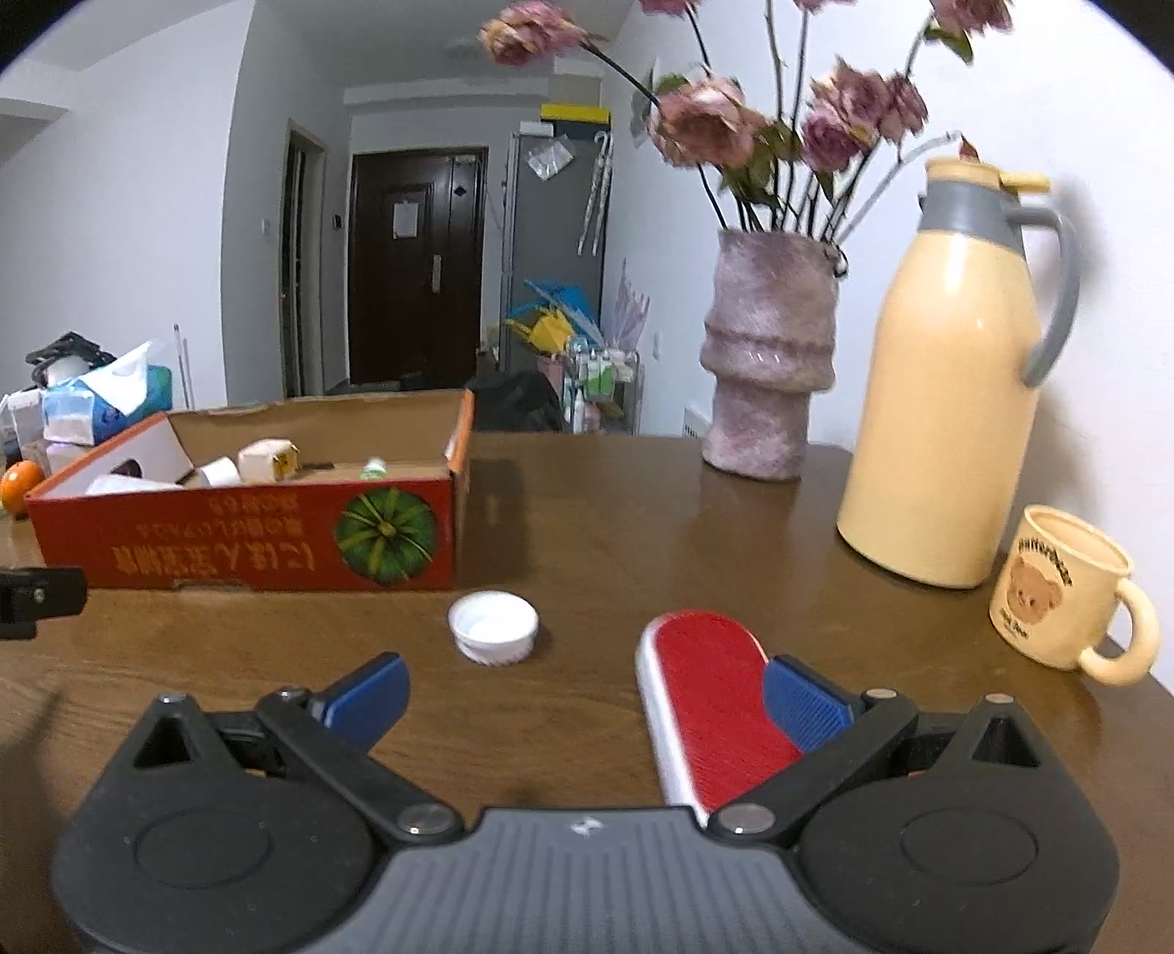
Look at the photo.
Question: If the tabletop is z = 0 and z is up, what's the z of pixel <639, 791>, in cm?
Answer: 0.0

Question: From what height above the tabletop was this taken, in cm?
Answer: 17.1

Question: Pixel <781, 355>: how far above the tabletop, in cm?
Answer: 12.6

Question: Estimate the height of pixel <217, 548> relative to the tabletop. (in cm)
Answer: 3.1

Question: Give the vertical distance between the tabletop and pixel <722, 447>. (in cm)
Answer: 2.3

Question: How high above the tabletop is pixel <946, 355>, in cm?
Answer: 16.3

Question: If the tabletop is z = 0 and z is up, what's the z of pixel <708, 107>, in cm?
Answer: 30.5

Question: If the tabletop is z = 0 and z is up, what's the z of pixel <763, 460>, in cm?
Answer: 2.1

